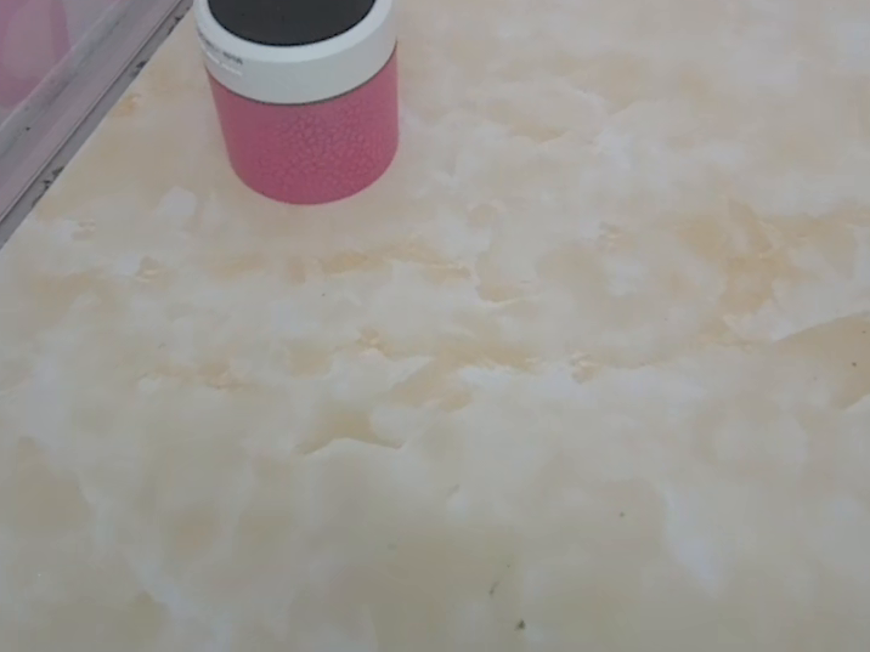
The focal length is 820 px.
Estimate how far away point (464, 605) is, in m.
0.20
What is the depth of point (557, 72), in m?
0.31
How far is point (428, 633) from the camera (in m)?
0.19
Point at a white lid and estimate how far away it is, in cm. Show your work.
Position in the image: (295, 73)
Endpoints: (197, 23), (393, 17)
Size in the image = sqrt((393 - 197)^2 + (23 - 17)^2) = 196 px
Real size: about 5.7 cm
Depth = focal length * real size / size in the image = 820 * 5.7 / 196 = 23.8 cm
